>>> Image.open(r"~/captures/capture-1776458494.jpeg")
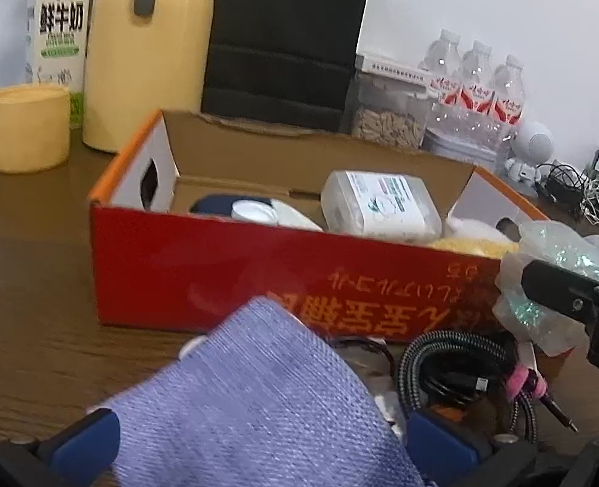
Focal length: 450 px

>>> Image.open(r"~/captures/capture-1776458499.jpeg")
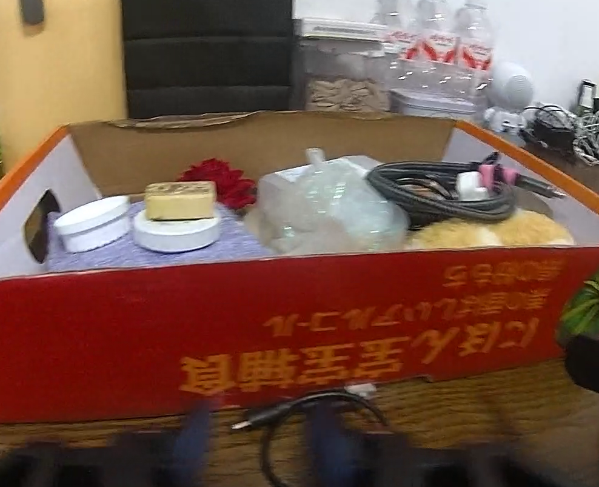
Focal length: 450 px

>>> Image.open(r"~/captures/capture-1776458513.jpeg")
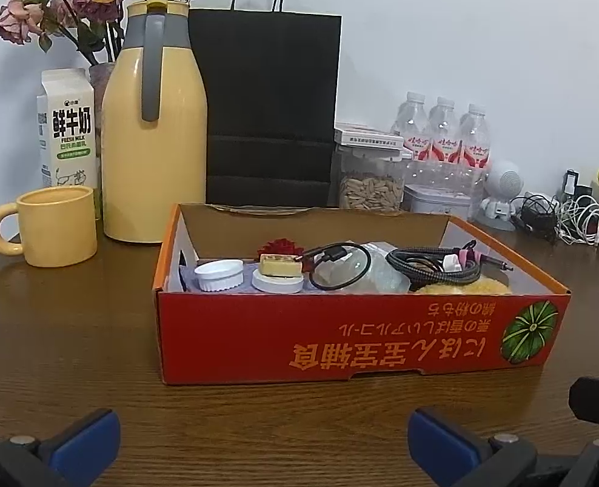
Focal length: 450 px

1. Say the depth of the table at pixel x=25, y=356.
11.7 inches
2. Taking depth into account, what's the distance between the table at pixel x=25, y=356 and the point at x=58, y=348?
1.1 inches
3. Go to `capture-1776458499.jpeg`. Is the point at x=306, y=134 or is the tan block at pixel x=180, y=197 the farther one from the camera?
the point at x=306, y=134
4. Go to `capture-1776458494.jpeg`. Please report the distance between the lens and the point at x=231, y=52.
22.3 inches
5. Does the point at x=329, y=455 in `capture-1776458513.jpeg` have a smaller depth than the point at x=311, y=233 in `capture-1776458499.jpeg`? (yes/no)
no
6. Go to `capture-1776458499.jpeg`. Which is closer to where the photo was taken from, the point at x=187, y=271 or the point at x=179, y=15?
the point at x=187, y=271
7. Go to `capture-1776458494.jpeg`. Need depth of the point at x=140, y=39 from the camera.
16.3 inches
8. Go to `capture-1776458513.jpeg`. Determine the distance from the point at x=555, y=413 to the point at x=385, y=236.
11.5 inches
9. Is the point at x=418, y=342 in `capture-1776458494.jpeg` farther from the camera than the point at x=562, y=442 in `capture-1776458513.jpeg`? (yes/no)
no
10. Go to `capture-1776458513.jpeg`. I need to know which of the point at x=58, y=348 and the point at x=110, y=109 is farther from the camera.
the point at x=110, y=109
